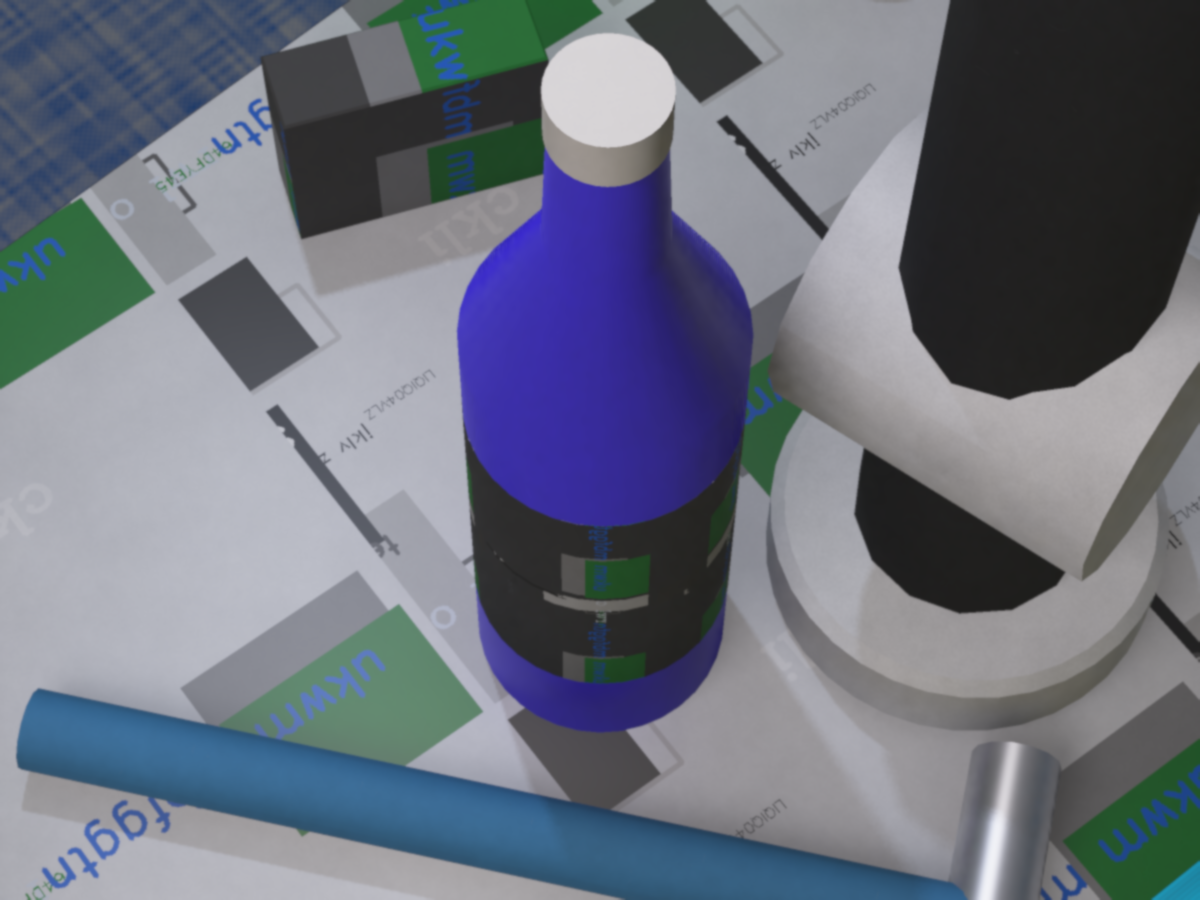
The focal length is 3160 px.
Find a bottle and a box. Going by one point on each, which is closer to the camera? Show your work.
Bottle: pixel (604, 412), depth ≈ 78.1 cm
Box: pixel (407, 113), depth ≈ 98.7 cm
Compare the depths: 78.1 < 98.7
Closer: bottle
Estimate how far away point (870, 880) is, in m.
0.91
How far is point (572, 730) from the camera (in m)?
0.96
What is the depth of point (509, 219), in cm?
103.8
